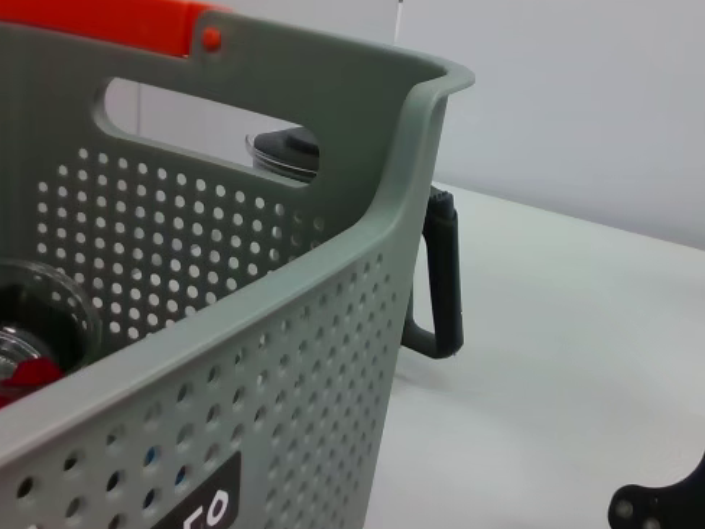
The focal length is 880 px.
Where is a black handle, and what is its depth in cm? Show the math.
Position in the image: (439, 230)
Edges: (429, 355), (457, 212)
Size in pixels = √((457 − 429)² + (355 − 212)²) = 146 px
True size ≈ 8.1 cm
Depth = focal length × true size ÷ size in pixels = 880 × 8.1 ÷ 146 = 48.8 cm
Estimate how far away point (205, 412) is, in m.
0.194
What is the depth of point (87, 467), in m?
0.162
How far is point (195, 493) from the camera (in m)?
0.199
